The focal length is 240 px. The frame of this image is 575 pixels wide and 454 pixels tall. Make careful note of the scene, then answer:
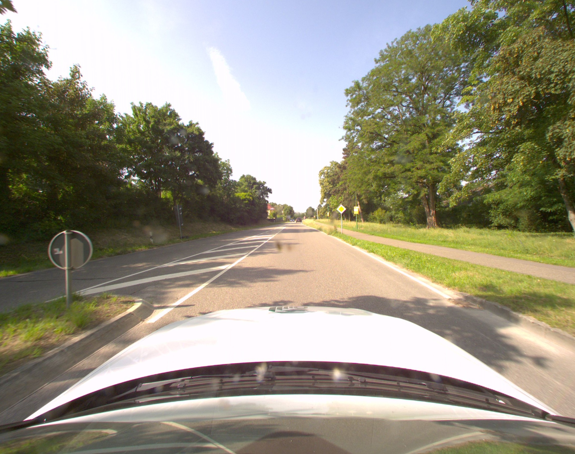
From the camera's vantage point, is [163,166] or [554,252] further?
[163,166]

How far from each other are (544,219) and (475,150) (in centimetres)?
1474

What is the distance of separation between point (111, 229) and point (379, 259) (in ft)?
61.3

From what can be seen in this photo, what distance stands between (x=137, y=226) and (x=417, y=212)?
31.0 m

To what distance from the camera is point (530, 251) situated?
31.0 feet

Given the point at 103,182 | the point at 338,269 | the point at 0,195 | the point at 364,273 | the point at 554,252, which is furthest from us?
the point at 103,182

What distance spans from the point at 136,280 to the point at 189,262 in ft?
8.60

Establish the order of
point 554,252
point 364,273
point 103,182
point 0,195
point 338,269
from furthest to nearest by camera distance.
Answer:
point 103,182 > point 0,195 > point 554,252 > point 338,269 > point 364,273

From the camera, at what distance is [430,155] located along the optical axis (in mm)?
23329

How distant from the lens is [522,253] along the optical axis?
9281 mm

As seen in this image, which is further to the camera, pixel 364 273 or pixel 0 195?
pixel 0 195

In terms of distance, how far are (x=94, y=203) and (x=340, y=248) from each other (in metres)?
15.7

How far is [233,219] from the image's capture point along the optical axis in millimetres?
41498

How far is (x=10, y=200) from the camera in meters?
11.5

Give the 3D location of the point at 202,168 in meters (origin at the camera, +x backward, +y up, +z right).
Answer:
(-23.84, 5.92, -8.68)

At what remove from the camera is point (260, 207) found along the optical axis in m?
58.5

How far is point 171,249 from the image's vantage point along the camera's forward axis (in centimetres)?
1365

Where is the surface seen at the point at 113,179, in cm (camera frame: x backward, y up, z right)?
(-1485, 298, -1108)

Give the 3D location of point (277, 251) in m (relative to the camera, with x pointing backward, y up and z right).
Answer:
(-11.35, -1.14, -0.53)

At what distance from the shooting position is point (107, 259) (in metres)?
10.9

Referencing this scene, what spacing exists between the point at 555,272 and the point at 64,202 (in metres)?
21.5

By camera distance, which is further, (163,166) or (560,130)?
(163,166)

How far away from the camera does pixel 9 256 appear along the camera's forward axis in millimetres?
10328
